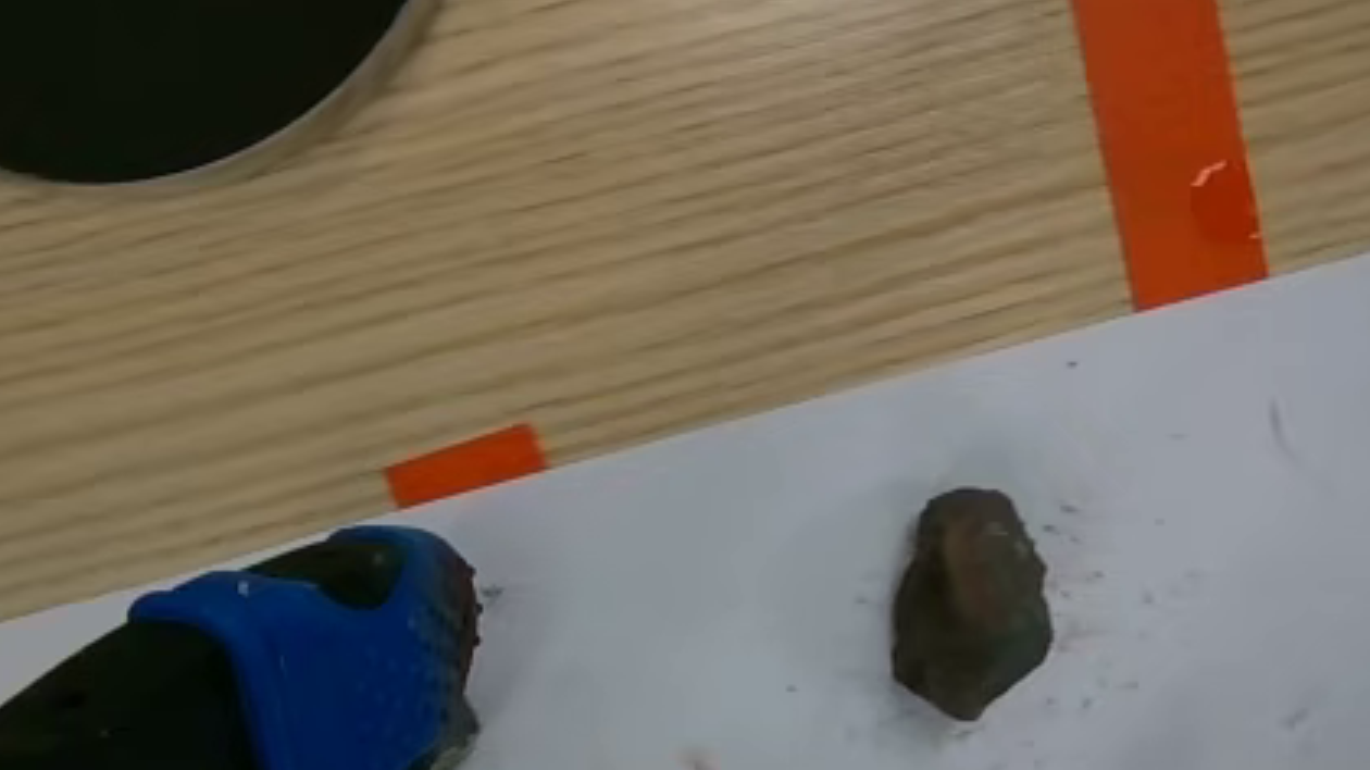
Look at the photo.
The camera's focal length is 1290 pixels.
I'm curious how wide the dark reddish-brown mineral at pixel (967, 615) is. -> 2.0 centimetres.
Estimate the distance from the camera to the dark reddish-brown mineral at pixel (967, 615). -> 16.1 centimetres.
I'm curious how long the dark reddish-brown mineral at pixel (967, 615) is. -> 3.0 centimetres.
